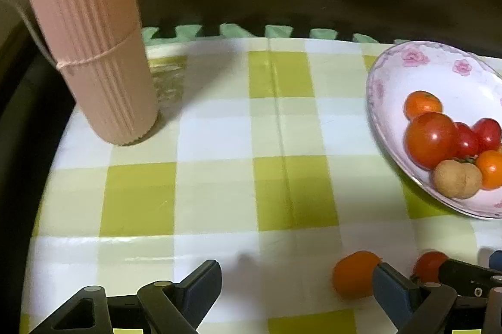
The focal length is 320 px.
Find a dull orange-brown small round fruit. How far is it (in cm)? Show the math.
Pixel: (353, 271)
Edge pixels: (348, 298), (360, 250)
Span in the image = √((360 - 348)² + (298 - 250)²) = 49 px
Physical span ≈ 3.0 cm
Distance from the camera = focal length × physical span / span in the image = 320 × 3.0 / 49 = 19.6 cm
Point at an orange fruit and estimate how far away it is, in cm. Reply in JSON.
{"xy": [494, 166], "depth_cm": 22.1}
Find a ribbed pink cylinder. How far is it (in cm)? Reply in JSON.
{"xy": [109, 63], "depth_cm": 14.8}
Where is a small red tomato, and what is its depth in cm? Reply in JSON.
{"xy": [468, 140], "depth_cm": 23.3}
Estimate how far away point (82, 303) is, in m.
0.08
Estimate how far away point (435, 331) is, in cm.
7.2
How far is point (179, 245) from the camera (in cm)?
19.7
